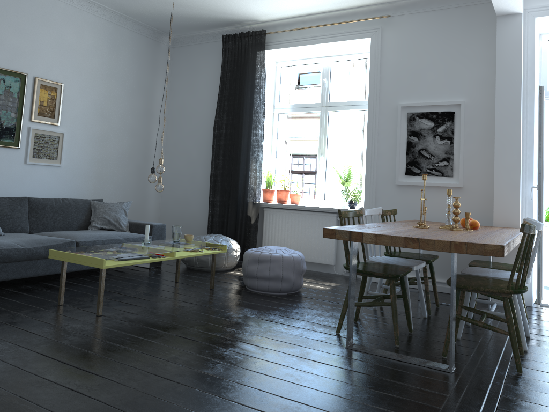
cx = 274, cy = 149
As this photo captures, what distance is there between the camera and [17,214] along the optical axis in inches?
183

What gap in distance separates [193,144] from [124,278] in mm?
2500

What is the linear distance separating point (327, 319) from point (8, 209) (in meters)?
3.23

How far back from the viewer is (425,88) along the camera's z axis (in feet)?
16.8

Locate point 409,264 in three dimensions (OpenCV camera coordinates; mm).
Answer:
(1006, 854, 3523)

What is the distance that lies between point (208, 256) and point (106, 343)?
2488 mm

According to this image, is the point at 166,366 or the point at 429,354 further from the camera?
the point at 429,354

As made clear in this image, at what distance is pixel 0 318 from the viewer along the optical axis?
3.06m

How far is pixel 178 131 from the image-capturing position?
22.5 ft

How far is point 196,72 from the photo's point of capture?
6.81 metres

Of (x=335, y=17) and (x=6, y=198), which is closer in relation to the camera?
(x=6, y=198)

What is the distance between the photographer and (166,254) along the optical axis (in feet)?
12.5

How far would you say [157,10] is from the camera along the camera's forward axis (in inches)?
234

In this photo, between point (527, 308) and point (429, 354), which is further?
point (527, 308)

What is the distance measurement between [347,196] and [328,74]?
1.70m

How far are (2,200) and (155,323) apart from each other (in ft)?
7.97

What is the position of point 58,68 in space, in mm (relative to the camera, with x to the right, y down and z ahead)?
(-2506, -943, 5483)

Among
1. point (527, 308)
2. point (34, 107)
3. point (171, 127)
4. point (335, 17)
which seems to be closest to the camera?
point (527, 308)

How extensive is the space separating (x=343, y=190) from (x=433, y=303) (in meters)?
1.71

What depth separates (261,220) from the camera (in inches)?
241

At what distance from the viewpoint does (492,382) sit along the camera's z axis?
2.45 m

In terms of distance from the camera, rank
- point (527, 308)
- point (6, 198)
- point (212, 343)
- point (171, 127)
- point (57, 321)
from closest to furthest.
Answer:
point (212, 343) < point (57, 321) < point (527, 308) < point (6, 198) < point (171, 127)

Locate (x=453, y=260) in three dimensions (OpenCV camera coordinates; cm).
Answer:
(99, 61, 261)
